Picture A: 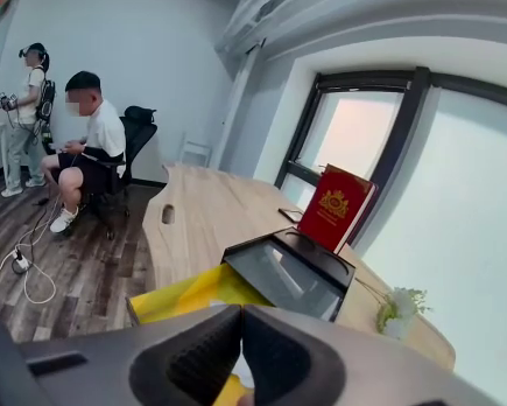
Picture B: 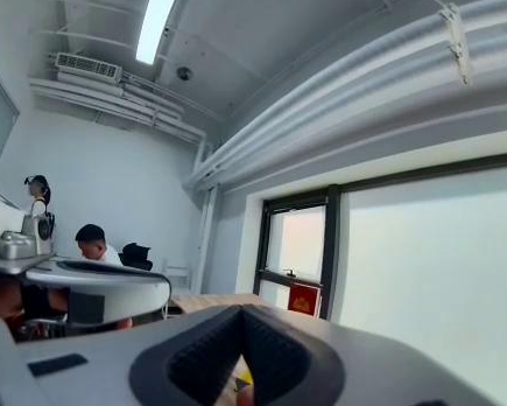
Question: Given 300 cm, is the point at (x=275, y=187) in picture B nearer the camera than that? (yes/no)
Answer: Yes

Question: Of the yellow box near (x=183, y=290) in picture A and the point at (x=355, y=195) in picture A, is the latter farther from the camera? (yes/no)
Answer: Yes

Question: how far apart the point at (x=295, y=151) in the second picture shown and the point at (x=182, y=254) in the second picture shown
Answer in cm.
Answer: 220.2 cm

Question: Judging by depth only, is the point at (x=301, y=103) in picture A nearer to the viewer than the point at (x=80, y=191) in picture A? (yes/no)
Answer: No

